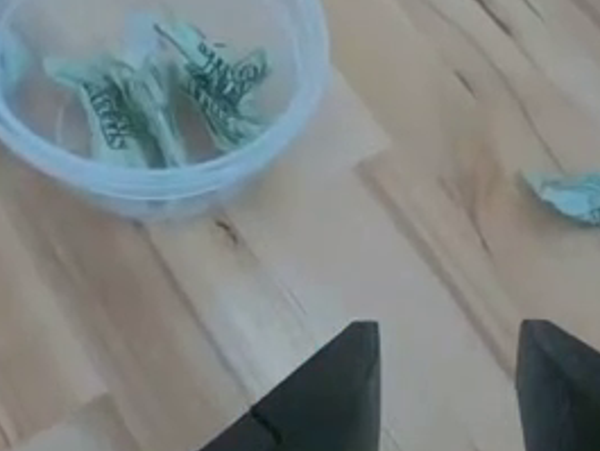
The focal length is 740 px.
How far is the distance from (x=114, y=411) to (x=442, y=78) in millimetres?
177

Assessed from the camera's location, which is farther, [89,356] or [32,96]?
[32,96]

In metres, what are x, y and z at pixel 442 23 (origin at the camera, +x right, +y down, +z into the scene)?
(0.062, -0.087, 0.310)

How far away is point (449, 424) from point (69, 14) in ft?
0.640

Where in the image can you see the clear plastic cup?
(143, 48)

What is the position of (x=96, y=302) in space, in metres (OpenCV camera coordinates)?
(-0.063, 0.024, 0.240)

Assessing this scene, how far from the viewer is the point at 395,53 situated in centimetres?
29.9

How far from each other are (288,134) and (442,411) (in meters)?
0.104

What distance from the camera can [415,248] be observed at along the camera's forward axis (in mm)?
262

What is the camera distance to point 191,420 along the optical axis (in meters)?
0.228

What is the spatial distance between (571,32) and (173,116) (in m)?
0.184

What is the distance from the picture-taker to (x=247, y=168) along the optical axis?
20.8 centimetres

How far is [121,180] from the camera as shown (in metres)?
0.201

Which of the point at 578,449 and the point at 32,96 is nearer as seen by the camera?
the point at 578,449

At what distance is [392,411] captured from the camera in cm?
23.6

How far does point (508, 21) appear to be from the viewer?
316 millimetres

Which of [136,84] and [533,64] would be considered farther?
[533,64]

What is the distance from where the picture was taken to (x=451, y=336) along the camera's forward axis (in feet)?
0.818
